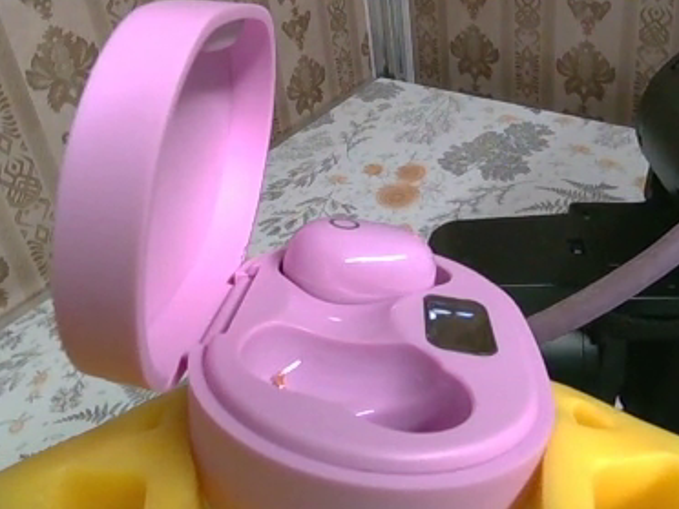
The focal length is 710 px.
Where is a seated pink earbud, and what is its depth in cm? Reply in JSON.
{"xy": [340, 258], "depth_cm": 9.1}
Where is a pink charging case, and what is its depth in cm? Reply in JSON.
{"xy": [369, 384], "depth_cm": 7.7}
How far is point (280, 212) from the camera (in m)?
0.658
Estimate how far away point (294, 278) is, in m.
0.092
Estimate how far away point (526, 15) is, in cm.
80.5
